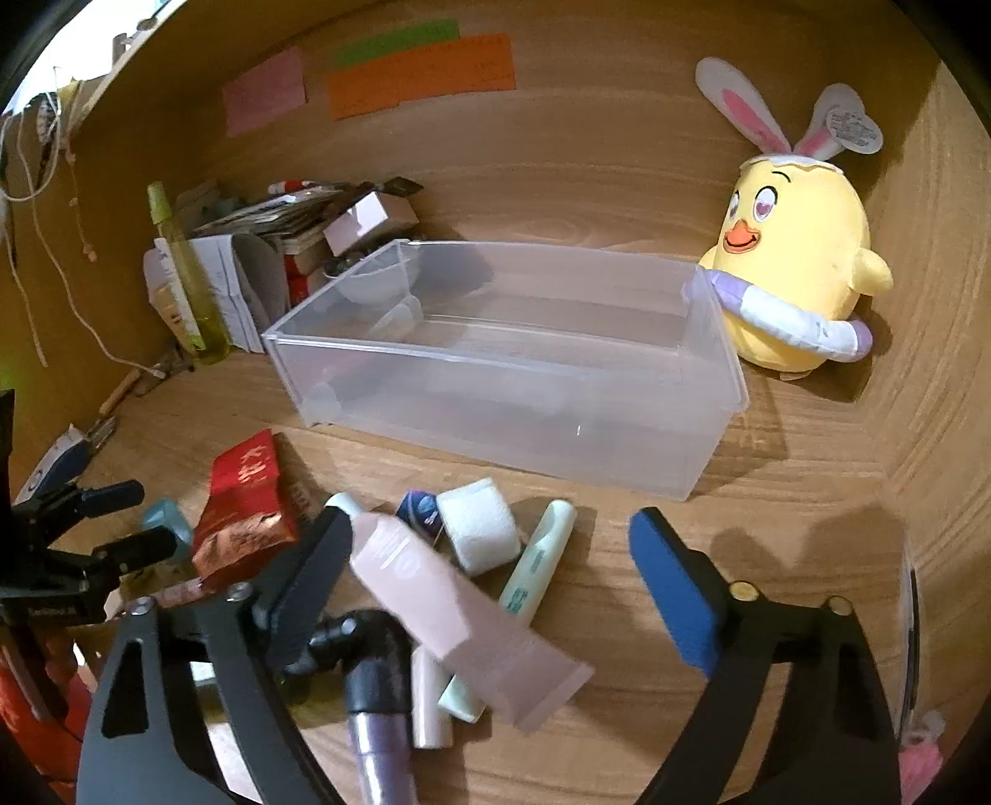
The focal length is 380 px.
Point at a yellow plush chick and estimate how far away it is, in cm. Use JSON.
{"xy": [793, 236], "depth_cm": 17.0}
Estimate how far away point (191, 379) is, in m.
0.33
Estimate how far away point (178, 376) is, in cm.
33.7
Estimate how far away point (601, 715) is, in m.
0.11
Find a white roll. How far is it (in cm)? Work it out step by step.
Position in the image: (476, 515)
Edge pixels: (463, 486), (496, 567)
Span in pixels = sqrt((496 - 463)^2 + (567 - 486)^2) = 87 px
Physical span ≈ 3.7 cm
Distance from the camera = focal length * physical span / span in pixels = 380 * 3.7 / 87 = 16.2 cm
